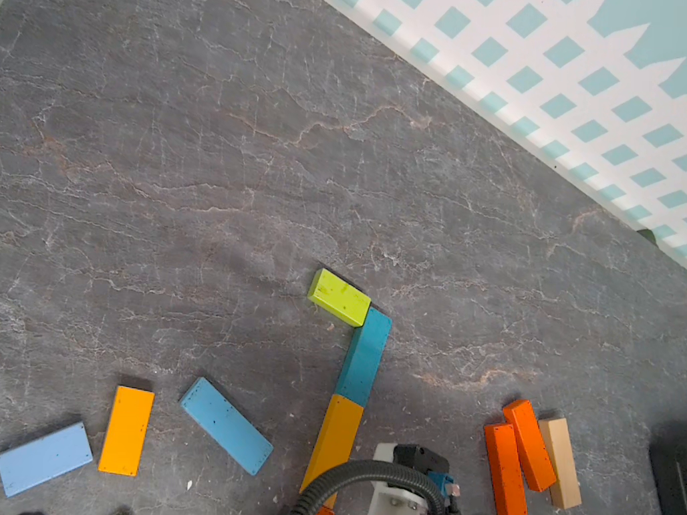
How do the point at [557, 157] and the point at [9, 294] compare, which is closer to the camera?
point at [9, 294]

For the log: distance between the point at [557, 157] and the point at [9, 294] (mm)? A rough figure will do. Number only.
734

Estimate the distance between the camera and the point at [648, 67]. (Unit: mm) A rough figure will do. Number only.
604

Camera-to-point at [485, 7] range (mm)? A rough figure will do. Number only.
574

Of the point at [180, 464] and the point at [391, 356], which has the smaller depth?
point at [180, 464]

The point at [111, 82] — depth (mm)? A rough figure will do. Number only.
381

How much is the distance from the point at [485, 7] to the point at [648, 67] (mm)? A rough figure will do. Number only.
195

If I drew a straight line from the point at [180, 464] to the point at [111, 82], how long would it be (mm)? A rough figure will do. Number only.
320

